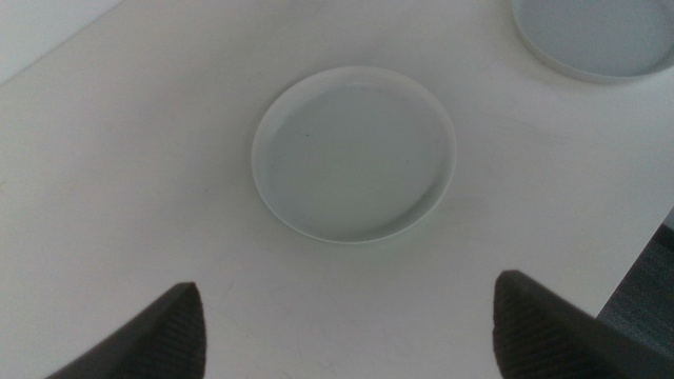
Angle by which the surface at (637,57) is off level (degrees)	2°
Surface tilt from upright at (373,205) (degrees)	87°
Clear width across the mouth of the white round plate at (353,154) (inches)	7.2 in
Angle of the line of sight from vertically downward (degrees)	29°
